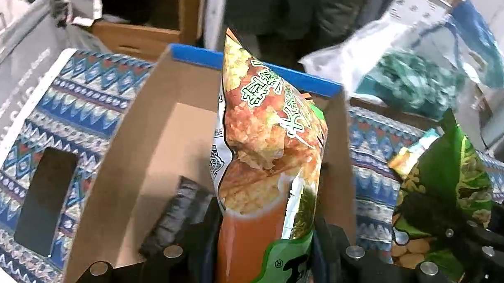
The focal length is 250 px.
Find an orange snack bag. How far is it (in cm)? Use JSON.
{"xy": [271, 133], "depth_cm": 9.9}
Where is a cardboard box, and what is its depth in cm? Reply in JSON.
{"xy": [163, 140], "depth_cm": 34.2}
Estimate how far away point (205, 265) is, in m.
0.078
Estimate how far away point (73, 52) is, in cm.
38.0
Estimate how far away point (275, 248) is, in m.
0.083
